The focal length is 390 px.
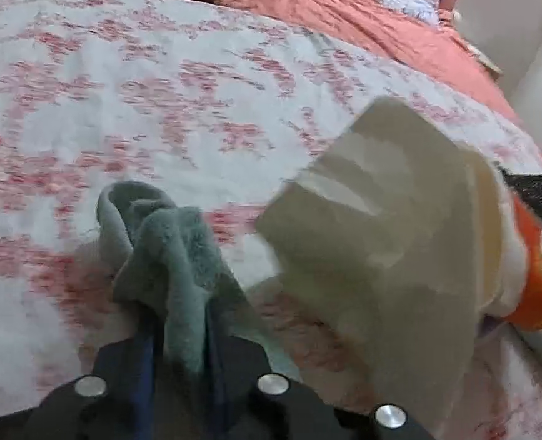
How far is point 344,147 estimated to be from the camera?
5.10 inches

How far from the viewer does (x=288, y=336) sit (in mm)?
140

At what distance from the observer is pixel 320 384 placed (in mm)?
132

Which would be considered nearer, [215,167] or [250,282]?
[250,282]

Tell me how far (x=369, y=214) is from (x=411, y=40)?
1.74 meters

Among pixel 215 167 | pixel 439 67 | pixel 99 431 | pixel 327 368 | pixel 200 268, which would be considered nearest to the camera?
pixel 99 431

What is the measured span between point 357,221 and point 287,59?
0.714 feet

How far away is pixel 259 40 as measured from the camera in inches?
11.98

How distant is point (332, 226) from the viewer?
4.78 inches

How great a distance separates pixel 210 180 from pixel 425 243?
101 mm

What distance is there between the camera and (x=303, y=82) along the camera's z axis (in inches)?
10.80

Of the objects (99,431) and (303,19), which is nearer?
(99,431)

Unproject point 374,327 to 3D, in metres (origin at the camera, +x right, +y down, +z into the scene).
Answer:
(0.036, 0.035, 0.123)

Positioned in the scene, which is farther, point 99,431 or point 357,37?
point 357,37

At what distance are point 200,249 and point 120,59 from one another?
17.6 centimetres

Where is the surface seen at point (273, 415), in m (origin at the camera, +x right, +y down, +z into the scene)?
(0.002, 0.040, 0.072)

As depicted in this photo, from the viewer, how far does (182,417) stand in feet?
0.35

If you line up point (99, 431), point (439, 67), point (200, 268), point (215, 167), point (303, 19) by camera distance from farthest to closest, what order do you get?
point (439, 67) → point (303, 19) → point (215, 167) → point (200, 268) → point (99, 431)

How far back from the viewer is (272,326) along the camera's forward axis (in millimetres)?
140

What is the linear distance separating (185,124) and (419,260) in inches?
5.44

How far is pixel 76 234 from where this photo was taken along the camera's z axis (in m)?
0.13

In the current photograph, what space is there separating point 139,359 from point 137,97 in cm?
16.3

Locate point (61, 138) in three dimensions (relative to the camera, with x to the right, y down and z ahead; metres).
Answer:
(-0.098, -0.040, 0.161)
